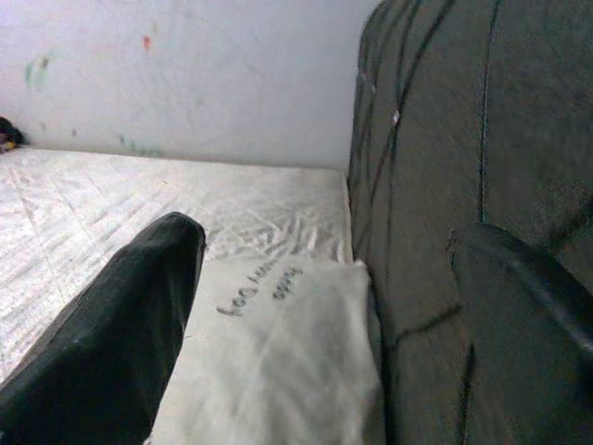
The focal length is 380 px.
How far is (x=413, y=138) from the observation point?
361mm

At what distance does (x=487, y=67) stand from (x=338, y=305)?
1.027 feet

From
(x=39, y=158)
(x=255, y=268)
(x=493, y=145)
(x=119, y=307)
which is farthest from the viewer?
(x=39, y=158)

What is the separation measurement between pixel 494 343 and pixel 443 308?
6.45 inches

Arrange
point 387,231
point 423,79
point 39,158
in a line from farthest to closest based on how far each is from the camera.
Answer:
point 39,158
point 387,231
point 423,79

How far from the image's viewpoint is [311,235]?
92.5 centimetres

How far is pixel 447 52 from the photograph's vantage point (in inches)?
11.15

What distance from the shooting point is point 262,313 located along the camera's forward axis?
418 mm

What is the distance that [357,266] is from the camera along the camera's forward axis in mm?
553

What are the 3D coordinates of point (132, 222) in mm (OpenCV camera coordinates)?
(-420, 8, 958)

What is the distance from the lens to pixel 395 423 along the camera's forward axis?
1.074 ft

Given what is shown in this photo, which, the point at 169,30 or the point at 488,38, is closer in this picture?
the point at 488,38

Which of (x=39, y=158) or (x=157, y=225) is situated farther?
(x=39, y=158)

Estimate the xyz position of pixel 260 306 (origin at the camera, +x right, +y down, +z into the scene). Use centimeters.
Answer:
(-4.1, 10.0, 43.1)

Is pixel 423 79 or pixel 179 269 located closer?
pixel 179 269

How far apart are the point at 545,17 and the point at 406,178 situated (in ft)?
0.727

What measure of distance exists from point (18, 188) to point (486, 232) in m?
1.351

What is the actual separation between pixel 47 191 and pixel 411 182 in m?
1.138

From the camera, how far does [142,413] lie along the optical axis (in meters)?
0.069

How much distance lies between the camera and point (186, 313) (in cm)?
9.1

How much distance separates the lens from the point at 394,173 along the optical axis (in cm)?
44.1

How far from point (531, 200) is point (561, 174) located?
1.9 centimetres

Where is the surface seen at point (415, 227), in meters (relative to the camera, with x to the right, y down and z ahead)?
(0.100, 0.007, 0.319)
